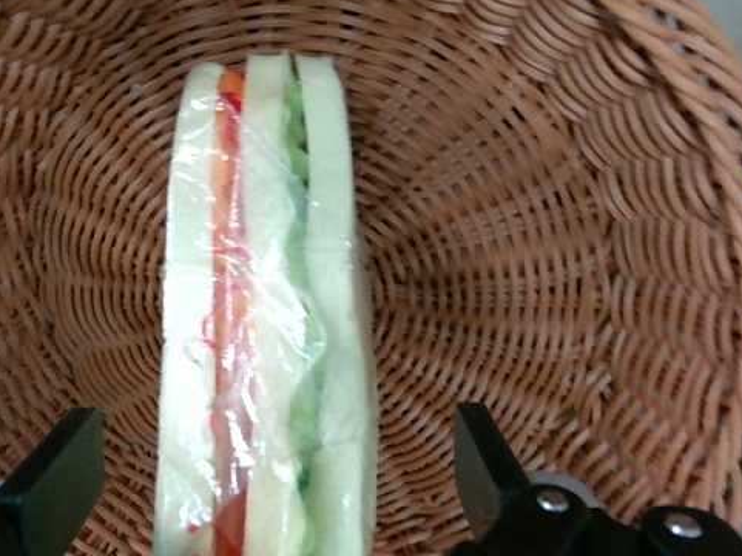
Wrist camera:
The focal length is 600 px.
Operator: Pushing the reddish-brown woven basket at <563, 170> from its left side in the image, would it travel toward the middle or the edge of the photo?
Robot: The edge.
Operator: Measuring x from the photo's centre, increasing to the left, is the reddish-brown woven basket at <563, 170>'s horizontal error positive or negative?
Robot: Negative.
